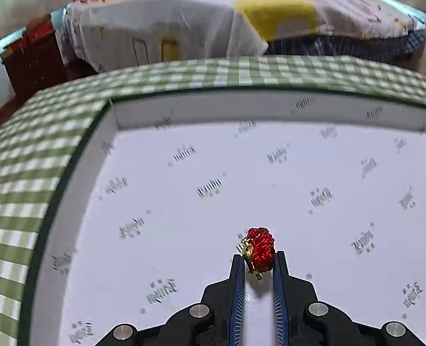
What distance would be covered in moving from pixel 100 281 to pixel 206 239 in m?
0.07

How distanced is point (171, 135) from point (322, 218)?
0.14 m

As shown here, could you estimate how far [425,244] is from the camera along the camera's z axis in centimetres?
12.1

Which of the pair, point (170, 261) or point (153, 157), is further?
point (153, 157)

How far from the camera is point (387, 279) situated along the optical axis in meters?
0.11

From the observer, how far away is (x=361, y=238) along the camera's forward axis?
0.13m

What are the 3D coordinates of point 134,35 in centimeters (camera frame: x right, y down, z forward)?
(-25.5, -41.9, 66.2)

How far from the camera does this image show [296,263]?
0.13m

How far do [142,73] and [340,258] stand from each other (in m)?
0.33

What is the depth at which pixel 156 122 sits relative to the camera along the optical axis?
0.22m

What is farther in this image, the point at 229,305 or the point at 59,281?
the point at 59,281

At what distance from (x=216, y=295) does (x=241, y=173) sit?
0.359ft

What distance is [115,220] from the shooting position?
6.37 inches

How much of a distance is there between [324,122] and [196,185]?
131mm

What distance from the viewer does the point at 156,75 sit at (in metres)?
0.31

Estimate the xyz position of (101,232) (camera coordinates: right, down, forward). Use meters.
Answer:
(-0.077, 0.038, 0.156)

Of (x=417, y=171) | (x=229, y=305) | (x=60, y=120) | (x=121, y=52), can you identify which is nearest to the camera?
(x=229, y=305)

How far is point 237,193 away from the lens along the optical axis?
0.17 m

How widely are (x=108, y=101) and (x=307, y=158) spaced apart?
18.0 centimetres

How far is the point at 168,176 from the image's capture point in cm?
18.3

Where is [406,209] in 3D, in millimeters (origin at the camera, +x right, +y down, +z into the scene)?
(139, 24, 142)

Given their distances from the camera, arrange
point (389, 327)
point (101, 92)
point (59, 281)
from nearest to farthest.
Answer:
point (389, 327) < point (59, 281) < point (101, 92)

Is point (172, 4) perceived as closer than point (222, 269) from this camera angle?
No
